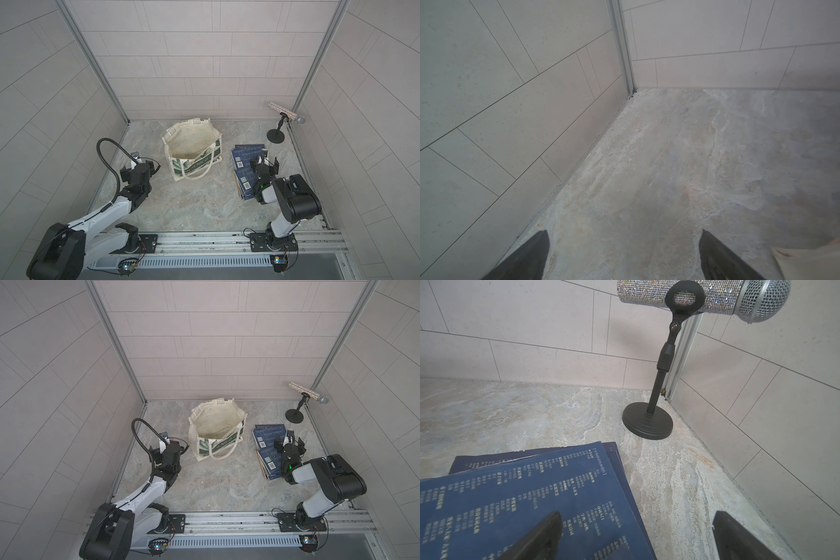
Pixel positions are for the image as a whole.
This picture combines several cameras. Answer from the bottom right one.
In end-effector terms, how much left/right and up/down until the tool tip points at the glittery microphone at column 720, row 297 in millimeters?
Right: 98 millimetres, up: 133 millimetres.
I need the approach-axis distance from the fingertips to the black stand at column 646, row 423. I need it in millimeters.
About 236 millimetres.
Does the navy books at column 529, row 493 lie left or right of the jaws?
Left.
